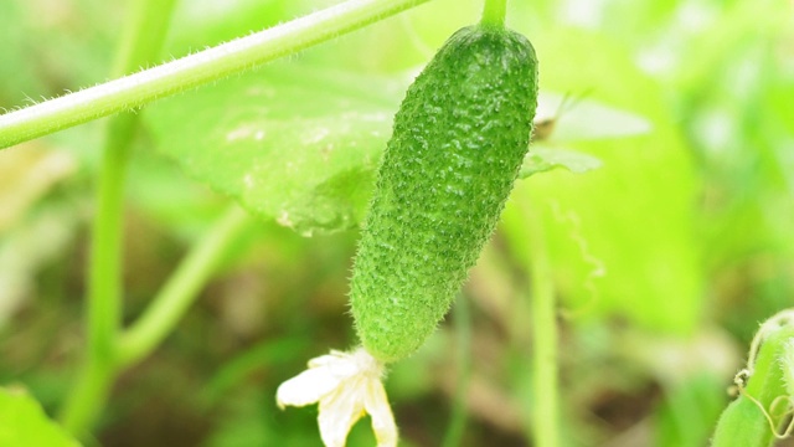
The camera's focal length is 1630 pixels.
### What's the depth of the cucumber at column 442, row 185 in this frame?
36.8 centimeters.

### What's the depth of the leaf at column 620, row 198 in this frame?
56.1 centimeters.

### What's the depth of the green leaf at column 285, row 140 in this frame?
43.8 centimeters.

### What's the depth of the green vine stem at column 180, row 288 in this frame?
54.9 centimeters.

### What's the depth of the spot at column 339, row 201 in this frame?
42.2 centimeters.

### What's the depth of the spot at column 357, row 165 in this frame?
42.3 centimeters.

